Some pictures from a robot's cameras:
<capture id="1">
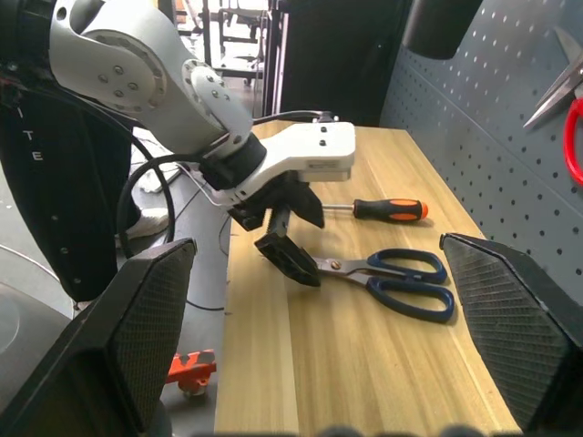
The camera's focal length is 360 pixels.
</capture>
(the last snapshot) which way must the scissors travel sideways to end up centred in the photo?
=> left
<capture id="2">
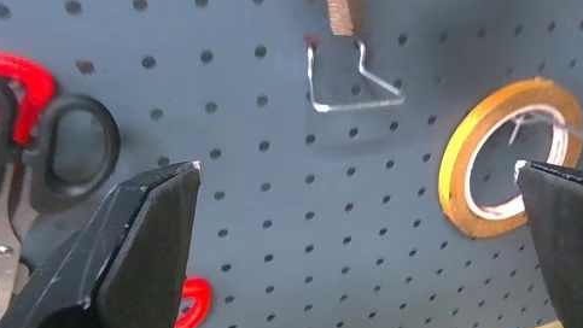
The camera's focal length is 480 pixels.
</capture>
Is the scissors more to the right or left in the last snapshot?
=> left
